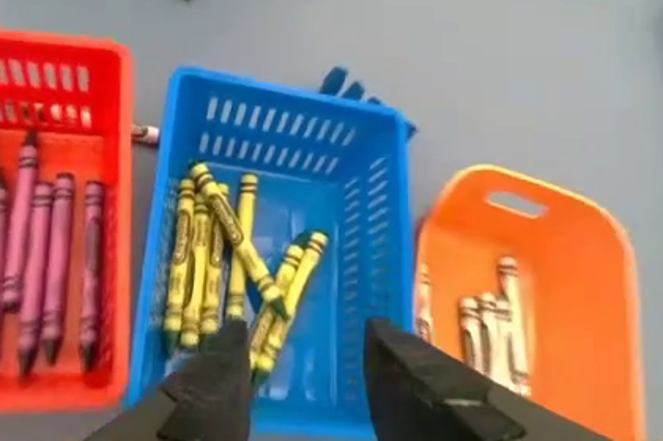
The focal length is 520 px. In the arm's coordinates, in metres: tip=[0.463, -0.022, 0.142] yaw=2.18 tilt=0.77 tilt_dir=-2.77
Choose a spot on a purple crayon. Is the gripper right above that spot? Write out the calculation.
Purple crayon: at (52, 333)
Where the gripper would land: (210, 416)
Error right in the picture ≈ -0.072 m
Error up in the picture ≈ 0.033 m
Picture right, in the arm's axes = (cos(yaw), sin(yaw)) = (cos(2.18), sin(2.18)) = (-0.572, 0.820)
Picture up, in the arm's axes = (-sin(yaw), cos(yaw)) = (-0.820, -0.572)
Move = error right × picture right + error up × picture up = -0.072 × (-0.572, 0.820) + 0.033 × (-0.820, -0.572) = (0.014, -0.078) m
Goal = tip + move = (0.463, -0.022) + (0.014, -0.078) = (0.477, -0.100) m
Distance to move = √(0.014² + (-0.078)²) = 0.079 m
Lined up (within 0.02 m)? 0.079 ≥ 0.02, so no
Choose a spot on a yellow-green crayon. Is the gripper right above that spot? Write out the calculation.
Yellow-green crayon: at (254, 265)
Where the gripper would land: (210, 416)
Error right in the picture ≈ 0.018 m
Error up in the picture ≈ 0.071 m
Picture right, in the arm's axes = (cos(yaw), sin(yaw)) = (cos(2.18), sin(2.18)) = (-0.572, 0.820)
Picture up, in the arm's axes = (-sin(yaw), cos(yaw)) = (-0.820, -0.572)
Move = error right × picture right + error up × picture up = 0.018 × (-0.572, 0.820) + 0.071 × (-0.820, -0.572) = (-0.069, -0.026) m
Goal = tip + move = (0.463, -0.022) + (-0.069, -0.026) = (0.394, -0.048) m
Distance to move = √((-0.069)² + (-0.026)²) = 0.074 m
Lined up (within 0.02 m)? 0.074 ≥ 0.02, so no
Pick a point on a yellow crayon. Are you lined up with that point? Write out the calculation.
Yellow crayon: at (185, 200)
Where the gripper would land: (210, 416)
Error right in the picture ≈ -0.018 m
Error up in the picture ≈ 0.102 m
Picture right, in the arm's axes = (cos(yaw), sin(yaw)) = (cos(2.18), sin(2.18)) = (-0.572, 0.820)
Picture up, in the arm's axes = (-sin(yaw), cos(yaw)) = (-0.820, -0.572)
Move = error right × picture right + error up × picture up = -0.018 × (-0.572, 0.820) + 0.102 × (-0.820, -0.572) = (-0.073, -0.073) m
Goal = tip + move = (0.463, -0.022) + (-0.073, -0.073) = (0.390, -0.095) m
Distance to move = √((-0.073)² + (-0.073)²) = 0.103 m
Lined up (within 0.02 m)? 0.103 ≥ 0.02, so no
